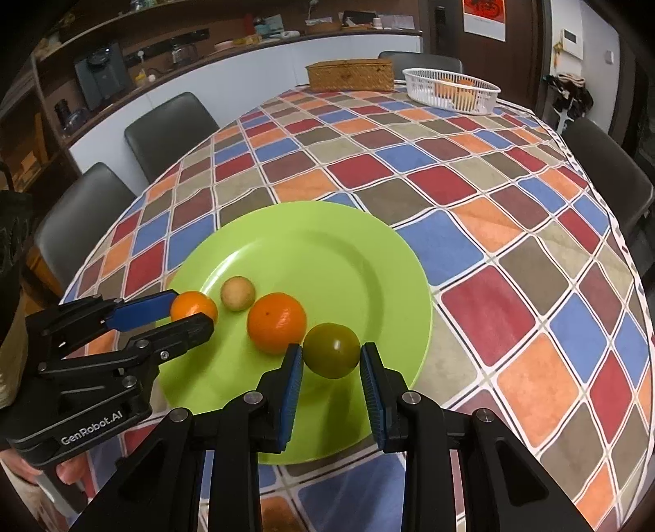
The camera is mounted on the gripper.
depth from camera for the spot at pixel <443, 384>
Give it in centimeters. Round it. 15 centimeters
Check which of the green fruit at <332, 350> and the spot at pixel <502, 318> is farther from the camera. the spot at pixel <502, 318>
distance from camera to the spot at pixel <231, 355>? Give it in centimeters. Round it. 17 centimeters
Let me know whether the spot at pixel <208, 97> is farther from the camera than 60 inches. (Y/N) N
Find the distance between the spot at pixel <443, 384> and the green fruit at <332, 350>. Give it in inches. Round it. 3 inches
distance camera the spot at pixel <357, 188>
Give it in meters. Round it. 0.28 meters
